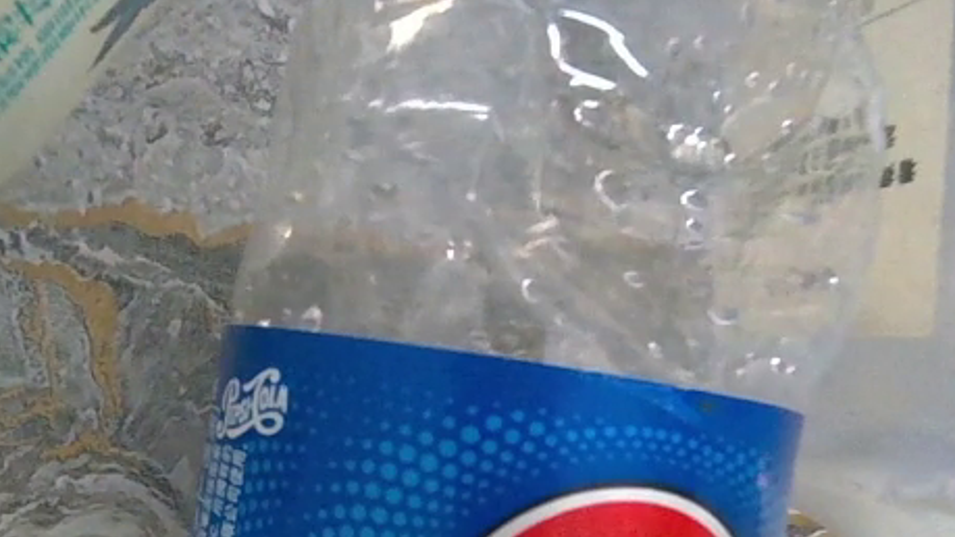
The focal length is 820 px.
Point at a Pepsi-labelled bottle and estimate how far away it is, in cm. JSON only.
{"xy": [492, 386], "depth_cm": 5.5}
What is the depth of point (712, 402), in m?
0.06
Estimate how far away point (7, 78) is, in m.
0.10
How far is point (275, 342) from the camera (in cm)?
6.5
